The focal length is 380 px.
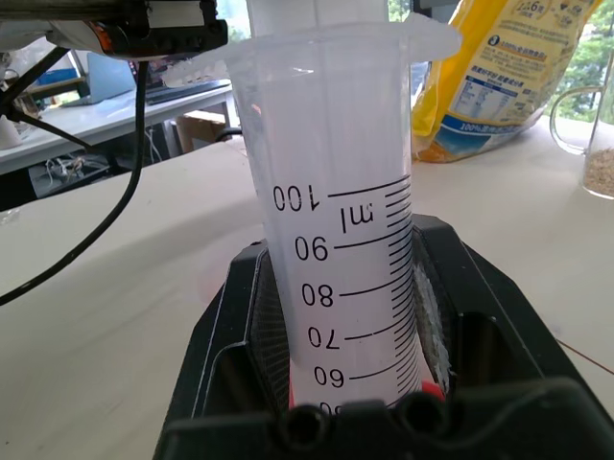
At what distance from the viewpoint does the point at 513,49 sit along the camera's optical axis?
36.2 cm

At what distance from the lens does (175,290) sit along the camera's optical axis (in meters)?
0.282

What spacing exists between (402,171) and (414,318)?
3.5 cm

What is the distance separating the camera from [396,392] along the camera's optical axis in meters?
0.085

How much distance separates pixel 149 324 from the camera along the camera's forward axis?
254 millimetres

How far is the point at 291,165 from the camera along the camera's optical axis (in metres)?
0.069

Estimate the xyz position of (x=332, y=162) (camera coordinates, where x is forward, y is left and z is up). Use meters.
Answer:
(0.068, -0.005, 0.012)

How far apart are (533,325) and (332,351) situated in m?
0.039

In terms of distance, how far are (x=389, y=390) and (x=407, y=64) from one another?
0.068 metres

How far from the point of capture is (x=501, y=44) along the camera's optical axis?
36.3 cm

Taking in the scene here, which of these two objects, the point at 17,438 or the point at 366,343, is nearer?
the point at 366,343

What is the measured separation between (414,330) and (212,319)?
0.154 feet

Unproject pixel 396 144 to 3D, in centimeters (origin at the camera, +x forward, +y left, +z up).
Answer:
(7.2, -1.8, 1.6)

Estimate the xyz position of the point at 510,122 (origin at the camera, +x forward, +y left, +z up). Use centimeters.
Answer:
(42.4, -23.3, 12.1)

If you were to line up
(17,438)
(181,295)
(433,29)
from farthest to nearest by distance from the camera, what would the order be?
1. (181,295)
2. (17,438)
3. (433,29)

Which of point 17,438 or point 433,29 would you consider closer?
point 433,29

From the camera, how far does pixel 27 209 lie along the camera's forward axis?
0.455m

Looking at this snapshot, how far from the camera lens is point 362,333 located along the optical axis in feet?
0.261

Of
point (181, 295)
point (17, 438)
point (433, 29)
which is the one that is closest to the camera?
point (433, 29)

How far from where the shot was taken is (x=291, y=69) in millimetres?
64

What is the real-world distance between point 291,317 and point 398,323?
0.076 feet

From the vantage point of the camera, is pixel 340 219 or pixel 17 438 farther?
pixel 17 438
